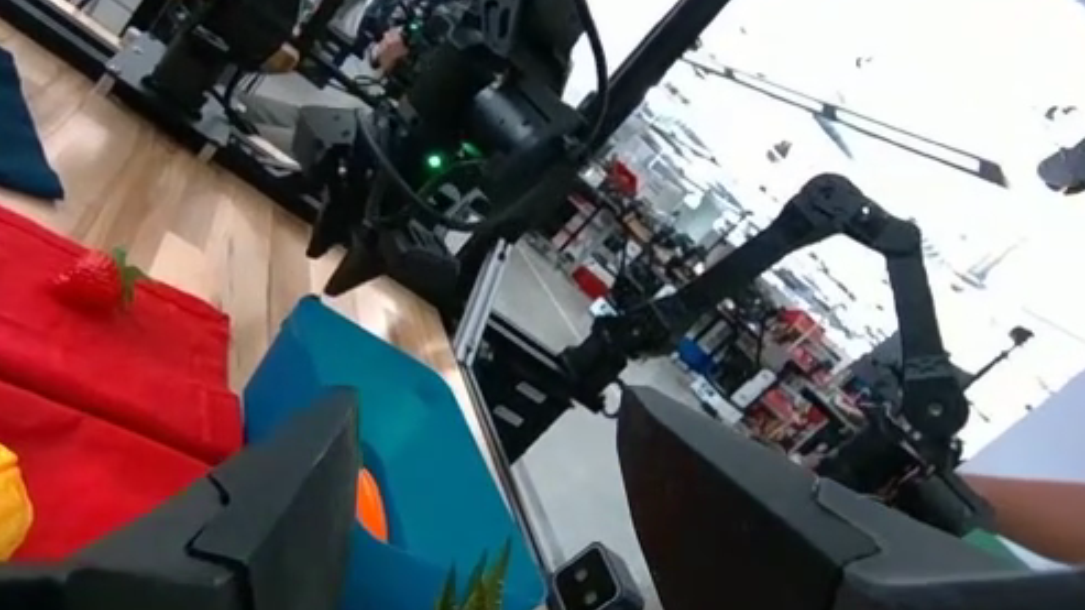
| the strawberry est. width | 3.7cm |
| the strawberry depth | 38.6cm |
